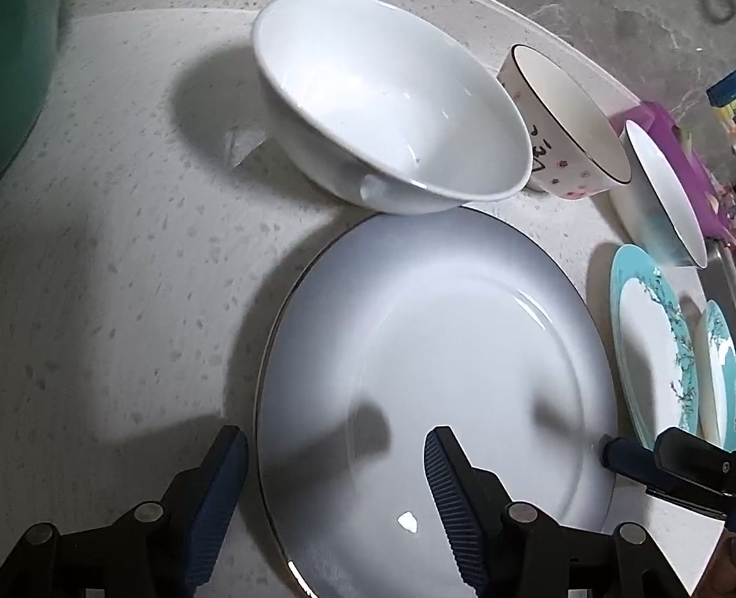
Checking: how far is pixel (x=182, y=524) from my camera right now?
5.9 centimetres
depth from camera for pixel (x=124, y=101)
14.5 centimetres
Could you estimate how far pixel (x=375, y=70) is from the camera?
18.7 centimetres
Which is farther out, pixel (x=83, y=206) or pixel (x=285, y=537)?
Pixel (x=83, y=206)
From pixel (x=124, y=101), how far is pixel (x=132, y=379)?
13.2 centimetres
Which of these is closer to the viewer: pixel (x=534, y=120) or pixel (x=132, y=379)?
Pixel (x=132, y=379)
